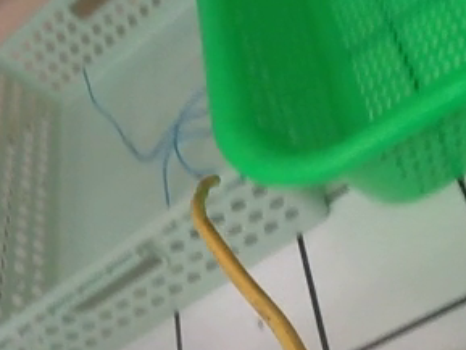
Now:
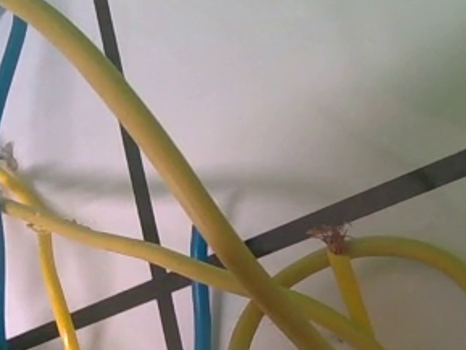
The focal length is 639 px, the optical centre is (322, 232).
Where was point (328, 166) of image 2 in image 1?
[394, 318]
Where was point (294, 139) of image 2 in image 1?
[382, 310]
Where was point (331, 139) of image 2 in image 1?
[395, 309]
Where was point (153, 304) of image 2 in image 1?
out of view
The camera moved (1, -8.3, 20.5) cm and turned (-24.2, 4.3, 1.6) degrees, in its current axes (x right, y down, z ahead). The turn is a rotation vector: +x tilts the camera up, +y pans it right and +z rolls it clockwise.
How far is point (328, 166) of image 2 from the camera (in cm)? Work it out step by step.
In image 1: (394, 318)
Lens distortion: small
Without the rotation = (394, 318) rotated by (24.2, -4.3, -1.6) degrees = (345, 41)
Disparity in y = 41 - 166 = -125 px
Pixels from centre = 41 - 232 = -191 px
Depth = (focal length * move down - pixels from centre * move ahead) / disparity = (639 * (-8.3) - (-191) * 20.5) / (-125) = (-5303.7 - (-3915.5)) / (-125) = -1388.2 / (-125) = 11.1 cm
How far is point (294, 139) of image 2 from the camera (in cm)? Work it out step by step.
In image 1: (382, 310)
Lens distortion: small
Without the rotation = (382, 310) rotated by (24.2, -4.3, -1.6) degrees = (333, 33)
Disparity in y = 33 - 139 = -106 px
Pixels from centre = 33 - 232 = -199 px
Depth = (focal length * move down - pixels from centre * move ahead) / disparity = (639 * (-8.3) - (-199) * 20.5) / (-106) = (-5303.7 - (-4079.5)) / (-106) = -1224.2 / (-106) = 11.5 cm
